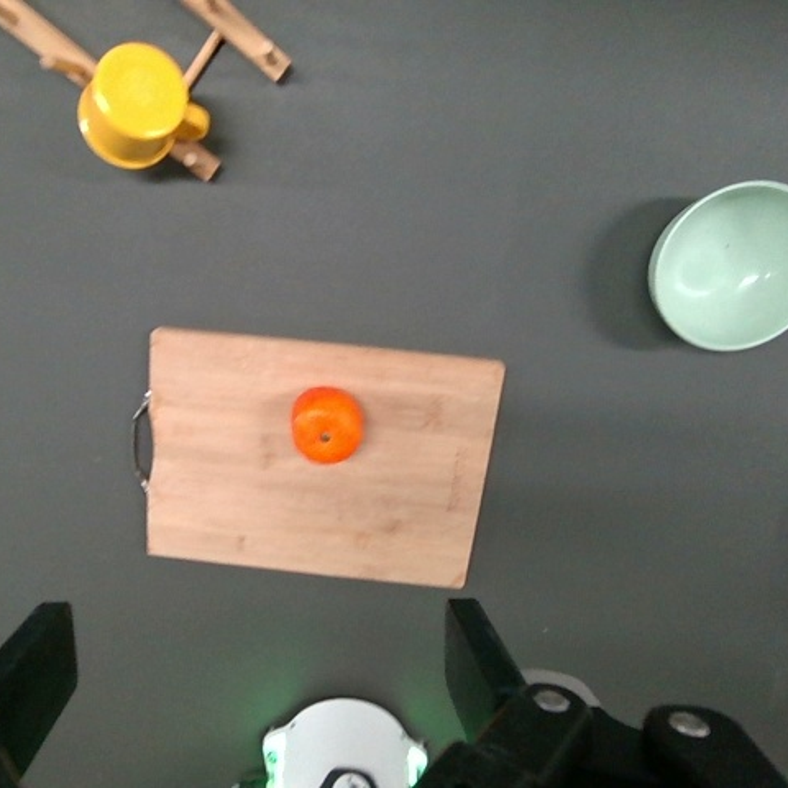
What's the cutting board @ column 389, row 513's width in mm?

323 millimeters.

What's the orange @ column 327, row 414's width in mm?

62 millimeters.

How far is the cutting board @ column 389, row 513 from where the picture was taken in mm?

630 millimeters.

